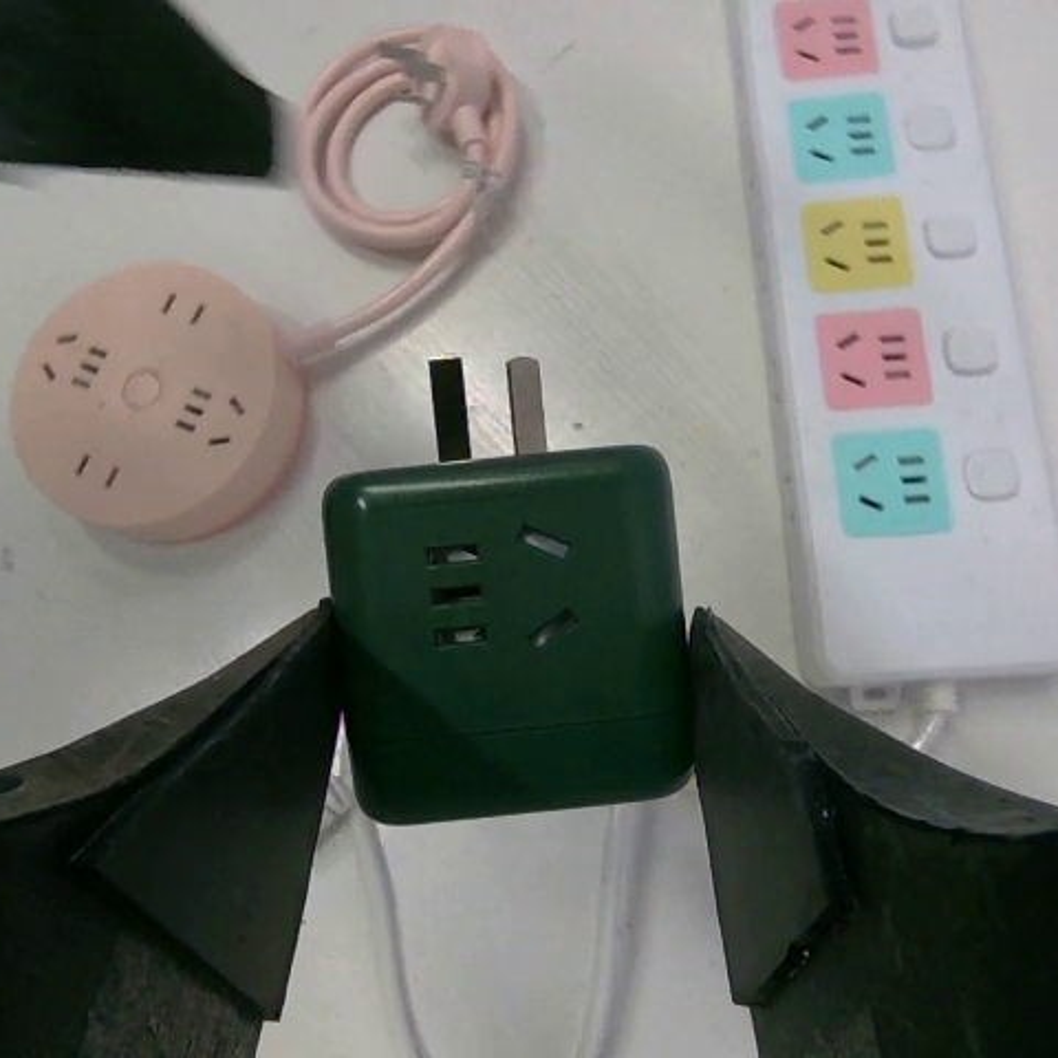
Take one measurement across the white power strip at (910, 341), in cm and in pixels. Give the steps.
Real span: about 8.0 cm
Endpoints: (771, 357), (1020, 329)
Span in the image = sqrt((1020 - 771)^2 + (357 - 329)^2) = 251 px
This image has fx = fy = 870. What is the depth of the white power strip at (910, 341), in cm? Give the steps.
Distance = focal length * real span / span in the image = 870 * 8.0 / 251 = 27.7 cm
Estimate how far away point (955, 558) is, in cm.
26.4
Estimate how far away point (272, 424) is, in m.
0.303
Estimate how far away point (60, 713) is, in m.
0.312
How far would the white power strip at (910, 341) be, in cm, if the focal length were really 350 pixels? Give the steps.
Distance = focal length * real span / span in the image = 350 * 8.0 / 251 = 11.2 cm
